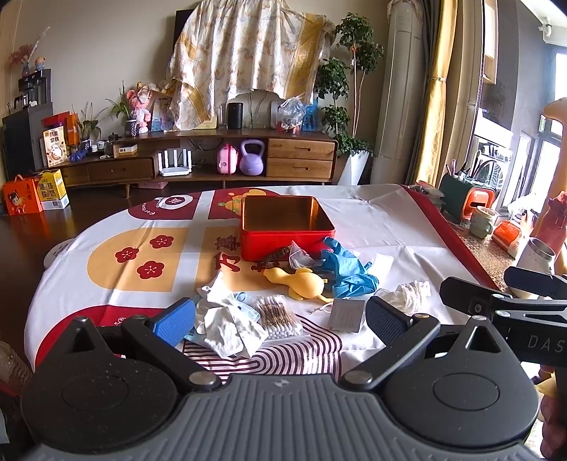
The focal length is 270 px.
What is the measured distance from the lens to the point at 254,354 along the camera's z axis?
0.323m

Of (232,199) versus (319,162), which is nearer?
(232,199)

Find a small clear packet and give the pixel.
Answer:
(299, 257)

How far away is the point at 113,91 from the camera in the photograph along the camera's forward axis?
5.423 ft

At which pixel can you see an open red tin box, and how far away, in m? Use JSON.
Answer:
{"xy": [284, 236], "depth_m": 0.494}

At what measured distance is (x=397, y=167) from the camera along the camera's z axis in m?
1.951

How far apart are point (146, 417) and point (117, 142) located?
83.80 inches

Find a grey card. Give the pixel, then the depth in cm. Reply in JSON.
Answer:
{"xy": [347, 315], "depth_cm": 36.7}

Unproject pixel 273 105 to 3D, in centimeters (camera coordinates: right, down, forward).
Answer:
(-5.8, -106.4, 198.7)

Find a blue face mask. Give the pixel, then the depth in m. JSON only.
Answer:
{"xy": [251, 311], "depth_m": 0.381}

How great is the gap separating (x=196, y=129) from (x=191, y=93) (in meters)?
0.304

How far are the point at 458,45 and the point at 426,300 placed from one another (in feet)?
6.617

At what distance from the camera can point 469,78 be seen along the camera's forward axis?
133.2 cm

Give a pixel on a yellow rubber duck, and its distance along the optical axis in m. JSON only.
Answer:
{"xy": [302, 282], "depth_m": 0.432}

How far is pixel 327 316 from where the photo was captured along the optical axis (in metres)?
0.402

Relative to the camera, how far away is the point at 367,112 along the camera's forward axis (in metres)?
1.944

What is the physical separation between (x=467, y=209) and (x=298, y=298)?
0.693 metres

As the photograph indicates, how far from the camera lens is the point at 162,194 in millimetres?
1934

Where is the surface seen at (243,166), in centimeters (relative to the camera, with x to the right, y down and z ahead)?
(-27.5, -51.6, 192.2)

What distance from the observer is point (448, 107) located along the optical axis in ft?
5.053

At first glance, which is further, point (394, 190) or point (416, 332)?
point (394, 190)
